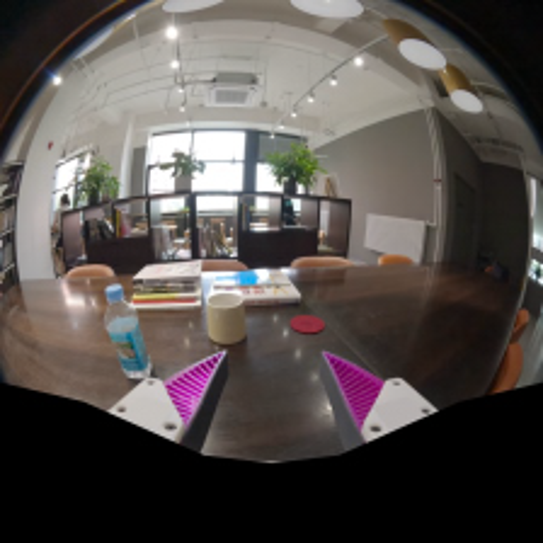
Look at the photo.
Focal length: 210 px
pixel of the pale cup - (224, 313)
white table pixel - white table not visible
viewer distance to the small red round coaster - 0.525 meters
